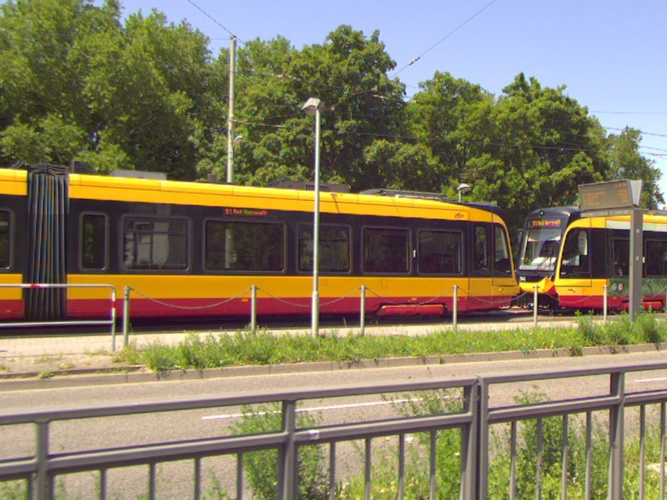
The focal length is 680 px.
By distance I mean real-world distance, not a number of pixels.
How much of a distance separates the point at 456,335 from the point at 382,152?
28.8 m

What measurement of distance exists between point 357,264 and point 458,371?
8447mm

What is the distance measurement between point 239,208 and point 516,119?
41.0m

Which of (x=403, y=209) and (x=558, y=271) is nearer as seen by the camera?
(x=403, y=209)

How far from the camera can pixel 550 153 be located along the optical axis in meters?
52.3

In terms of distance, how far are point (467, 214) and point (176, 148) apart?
157 ft

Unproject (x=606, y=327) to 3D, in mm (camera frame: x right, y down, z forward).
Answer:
(5518, 1499, 13335)

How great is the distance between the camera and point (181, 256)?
16.7 m

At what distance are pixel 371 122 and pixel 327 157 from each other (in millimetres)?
4331

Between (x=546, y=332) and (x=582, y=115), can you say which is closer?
(x=546, y=332)

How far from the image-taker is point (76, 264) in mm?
15562

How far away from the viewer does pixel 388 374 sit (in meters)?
9.94

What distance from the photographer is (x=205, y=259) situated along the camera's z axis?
16.7m

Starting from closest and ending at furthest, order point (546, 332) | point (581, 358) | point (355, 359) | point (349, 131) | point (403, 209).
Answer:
point (355, 359) < point (581, 358) < point (546, 332) < point (403, 209) < point (349, 131)

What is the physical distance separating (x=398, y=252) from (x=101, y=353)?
1236 cm

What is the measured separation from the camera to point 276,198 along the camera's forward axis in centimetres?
1740

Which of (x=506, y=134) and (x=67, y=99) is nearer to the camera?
(x=506, y=134)

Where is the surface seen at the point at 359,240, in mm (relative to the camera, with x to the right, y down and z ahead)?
(705, -238, 18145)

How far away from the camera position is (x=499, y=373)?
31.8 ft

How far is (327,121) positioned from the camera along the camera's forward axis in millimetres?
41118

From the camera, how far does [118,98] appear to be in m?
54.4

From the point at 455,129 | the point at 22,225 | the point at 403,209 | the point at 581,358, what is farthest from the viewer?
the point at 455,129

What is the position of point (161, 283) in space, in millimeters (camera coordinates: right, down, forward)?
(-3900, 740, 16265)
